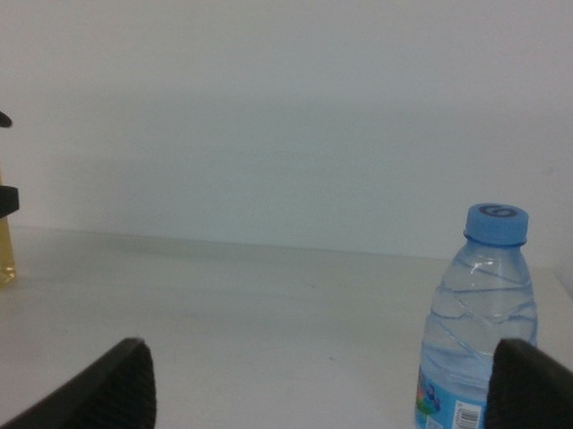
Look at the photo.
Which direction, right or left, would a camera pan that heads toward the blue cap @ column 497, row 226?
right
If this photo were mirrored side-to-side, on which side of centre would the bottle @ column 483, row 312 be: right or left?
left
To crop the bottle @ column 483, row 312 out of the photo while keeping the blue cap @ column 497, row 226, which edge should you trim from: top or bottom?
bottom
To slide the bottle @ column 483, row 312 to the horizontal centre of the photo, which way should it move, right or left?
left
